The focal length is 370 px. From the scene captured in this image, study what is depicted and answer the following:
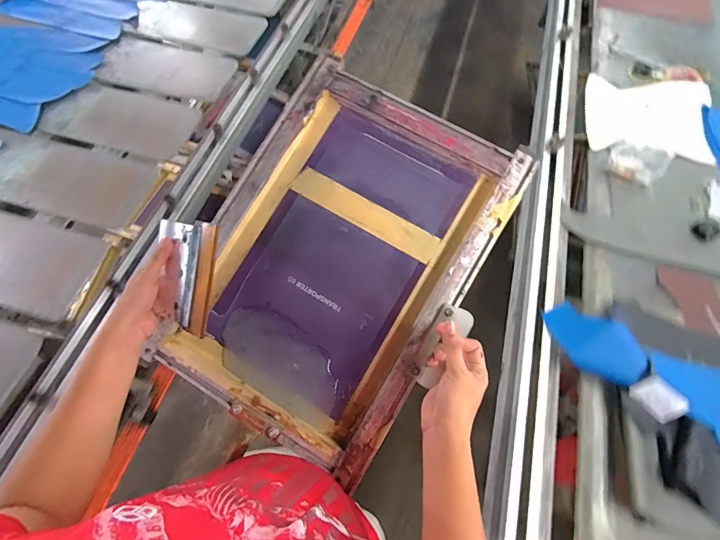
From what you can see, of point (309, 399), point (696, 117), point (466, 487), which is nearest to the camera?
point (466, 487)

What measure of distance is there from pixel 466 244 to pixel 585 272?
1.381ft

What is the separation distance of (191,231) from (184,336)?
7.19 inches

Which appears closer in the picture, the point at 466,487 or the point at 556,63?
the point at 466,487

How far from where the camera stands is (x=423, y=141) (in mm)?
591

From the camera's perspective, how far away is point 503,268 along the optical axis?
109.8 centimetres

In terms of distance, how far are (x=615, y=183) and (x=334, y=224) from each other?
2.499ft

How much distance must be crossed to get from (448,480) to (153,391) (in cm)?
82.2

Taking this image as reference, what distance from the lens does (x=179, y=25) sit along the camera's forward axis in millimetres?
1206

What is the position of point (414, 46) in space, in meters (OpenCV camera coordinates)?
(0.306, -1.248, 2.071)

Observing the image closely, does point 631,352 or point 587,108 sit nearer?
point 631,352

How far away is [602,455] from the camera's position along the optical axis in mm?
660

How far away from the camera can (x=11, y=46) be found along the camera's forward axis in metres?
1.117

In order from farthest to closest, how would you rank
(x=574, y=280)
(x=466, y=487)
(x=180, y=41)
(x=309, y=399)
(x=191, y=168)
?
(x=180, y=41) → (x=191, y=168) → (x=574, y=280) → (x=309, y=399) → (x=466, y=487)

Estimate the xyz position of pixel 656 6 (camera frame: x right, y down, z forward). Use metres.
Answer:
(0.959, -0.855, 1.203)

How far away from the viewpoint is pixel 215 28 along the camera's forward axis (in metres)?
1.225

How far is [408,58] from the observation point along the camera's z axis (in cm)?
208.3

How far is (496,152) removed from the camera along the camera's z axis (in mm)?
576

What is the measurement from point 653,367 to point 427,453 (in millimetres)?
498

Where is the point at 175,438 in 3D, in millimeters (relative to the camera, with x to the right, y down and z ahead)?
(-648, 591, 1301)

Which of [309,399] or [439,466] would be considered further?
[309,399]

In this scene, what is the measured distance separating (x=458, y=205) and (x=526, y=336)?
0.330 metres

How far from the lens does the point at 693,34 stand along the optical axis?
3.739ft
